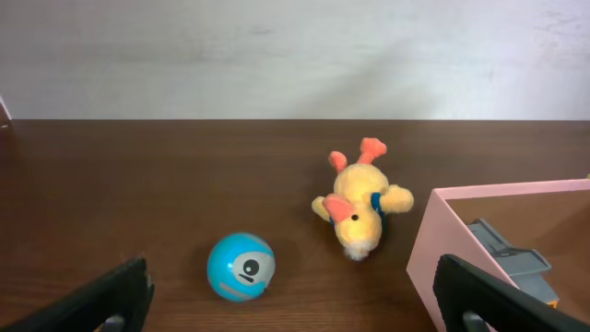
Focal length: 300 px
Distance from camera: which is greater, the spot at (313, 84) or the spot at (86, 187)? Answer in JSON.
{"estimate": "spot at (313, 84)"}
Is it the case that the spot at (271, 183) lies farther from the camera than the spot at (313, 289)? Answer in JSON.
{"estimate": true}
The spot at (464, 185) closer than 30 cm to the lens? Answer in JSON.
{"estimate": false}
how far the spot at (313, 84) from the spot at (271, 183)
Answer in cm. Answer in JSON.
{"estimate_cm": 25}
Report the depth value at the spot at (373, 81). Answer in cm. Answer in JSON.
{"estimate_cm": 59}
